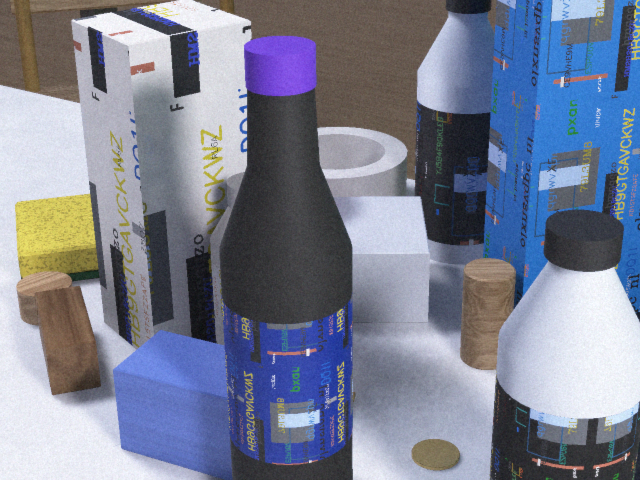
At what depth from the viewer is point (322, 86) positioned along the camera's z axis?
11.931 ft

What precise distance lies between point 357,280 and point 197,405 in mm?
177

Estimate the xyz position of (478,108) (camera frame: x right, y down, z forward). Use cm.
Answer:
(10.5, -8.7, 75.1)

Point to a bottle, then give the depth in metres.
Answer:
(455,132), 0.759 metres

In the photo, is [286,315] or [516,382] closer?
[516,382]

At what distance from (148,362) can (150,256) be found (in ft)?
0.271

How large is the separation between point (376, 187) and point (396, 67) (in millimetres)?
3034

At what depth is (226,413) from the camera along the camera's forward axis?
0.563m

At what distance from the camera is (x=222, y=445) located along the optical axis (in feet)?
1.881

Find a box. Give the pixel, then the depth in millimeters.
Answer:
[176,403], 576 millimeters

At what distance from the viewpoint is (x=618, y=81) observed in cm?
62.6

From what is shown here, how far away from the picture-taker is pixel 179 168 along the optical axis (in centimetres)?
64.4

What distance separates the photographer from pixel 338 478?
0.544 m

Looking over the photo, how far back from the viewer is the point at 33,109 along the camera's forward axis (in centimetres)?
111.9

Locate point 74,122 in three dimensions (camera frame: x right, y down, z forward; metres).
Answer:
(-0.234, -0.112, 1.083)

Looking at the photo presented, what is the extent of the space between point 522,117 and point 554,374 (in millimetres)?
225

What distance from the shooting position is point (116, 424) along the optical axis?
629 millimetres

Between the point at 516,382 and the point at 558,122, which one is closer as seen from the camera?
the point at 516,382
